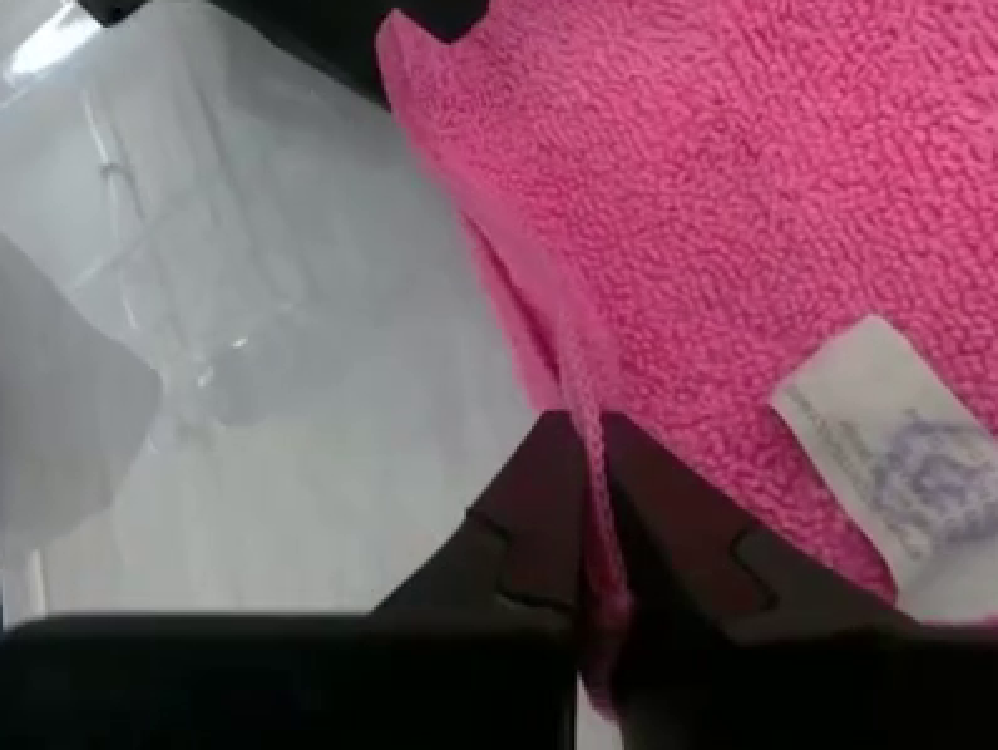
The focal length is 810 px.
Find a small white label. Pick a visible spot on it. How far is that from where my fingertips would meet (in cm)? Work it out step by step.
Where the fingertips would meet: pixel (596, 440), depth ≈ 10.9 cm
Small white label: pixel (926, 477), depth ≈ 11.9 cm
Ahead = object depth - fingertip depth = 11.9 - 10.9 = 1.0 cm
Right of the fingertips ≈ 5.0 cm
Down from the fingertips ≈ 0.8 cm
Straight-line distance = √(ahead² + right² + down²) = √(1.0² + 5.0² + 0.8²) = 5.2 cm
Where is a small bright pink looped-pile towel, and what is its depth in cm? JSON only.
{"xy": [898, 84], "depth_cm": 14.0}
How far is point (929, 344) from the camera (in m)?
0.126
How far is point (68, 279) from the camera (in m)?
0.265
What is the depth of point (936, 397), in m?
0.123
